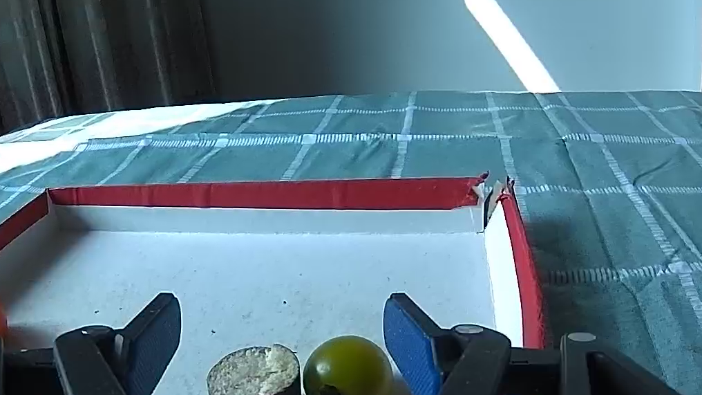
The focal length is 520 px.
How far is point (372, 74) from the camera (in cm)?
116.4
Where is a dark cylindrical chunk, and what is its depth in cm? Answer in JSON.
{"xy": [255, 382], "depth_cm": 17.5}
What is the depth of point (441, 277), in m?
0.262
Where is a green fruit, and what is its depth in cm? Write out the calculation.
Location: (347, 373)
Edge pixels: (302, 378), (392, 378)
Size in the image = 392 − 302 = 90 px
Physical size ≈ 3.3 cm
Distance = focal length × physical size / size in the image = 520 × 3.3 / 90 = 19.1 cm
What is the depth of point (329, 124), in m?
0.534
